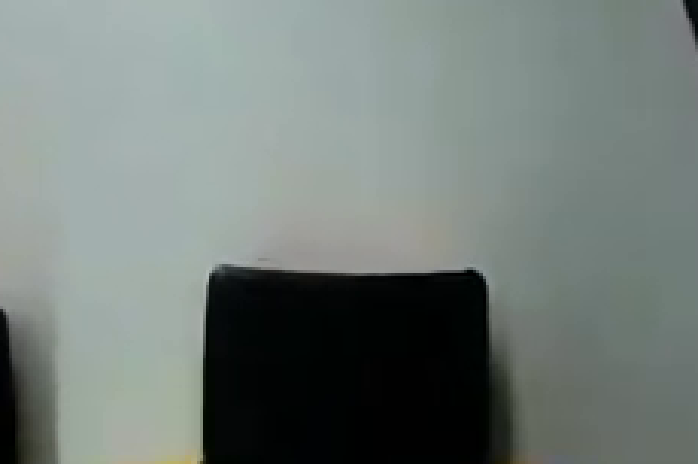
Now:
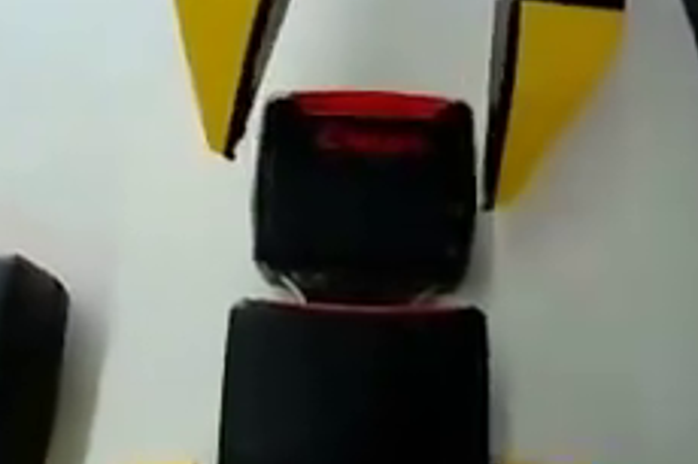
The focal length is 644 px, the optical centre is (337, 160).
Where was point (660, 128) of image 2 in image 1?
[629, 30]
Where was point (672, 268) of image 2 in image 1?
[654, 188]
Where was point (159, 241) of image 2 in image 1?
[93, 221]
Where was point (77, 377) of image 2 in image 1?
[33, 384]
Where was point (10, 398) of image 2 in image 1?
out of view
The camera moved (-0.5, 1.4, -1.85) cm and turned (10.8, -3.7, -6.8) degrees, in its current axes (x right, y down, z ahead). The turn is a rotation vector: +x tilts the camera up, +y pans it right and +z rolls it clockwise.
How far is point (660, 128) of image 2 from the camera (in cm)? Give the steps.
Match in image 1: (629, 30)
Lens distortion: too large to triangulate
Estimated depth ≈ 17.4 cm
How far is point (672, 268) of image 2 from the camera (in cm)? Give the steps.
Match in image 1: (654, 188)
Lens distortion: too large to triangulate
Estimated depth ≈ 15.2 cm
